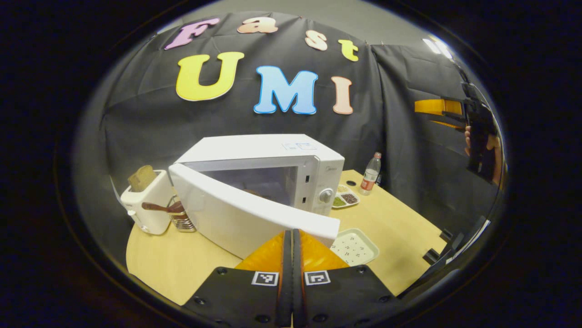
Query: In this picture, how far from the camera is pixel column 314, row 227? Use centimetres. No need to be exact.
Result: 14 centimetres.
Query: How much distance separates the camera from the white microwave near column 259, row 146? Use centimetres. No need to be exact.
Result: 42 centimetres.
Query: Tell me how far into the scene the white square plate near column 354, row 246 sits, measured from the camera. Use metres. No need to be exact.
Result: 0.37 metres.
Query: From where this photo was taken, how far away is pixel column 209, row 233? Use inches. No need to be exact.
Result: 12 inches.
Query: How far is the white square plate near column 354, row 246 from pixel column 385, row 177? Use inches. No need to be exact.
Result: 33 inches.
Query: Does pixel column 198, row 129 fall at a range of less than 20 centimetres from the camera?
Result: No.
